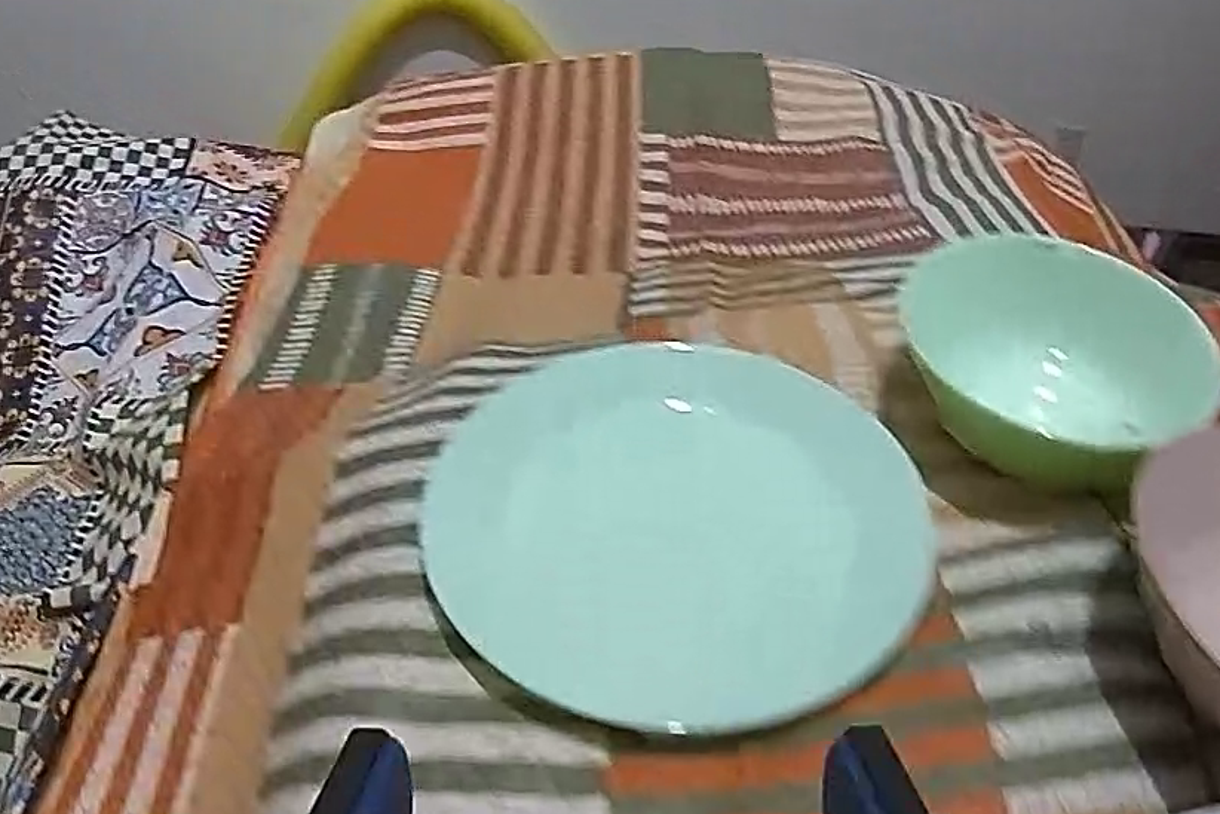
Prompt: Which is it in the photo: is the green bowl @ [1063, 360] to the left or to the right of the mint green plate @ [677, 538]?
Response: right

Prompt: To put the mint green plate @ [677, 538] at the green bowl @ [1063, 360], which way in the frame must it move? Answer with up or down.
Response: up

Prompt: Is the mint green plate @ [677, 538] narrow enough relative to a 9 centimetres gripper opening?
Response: nope

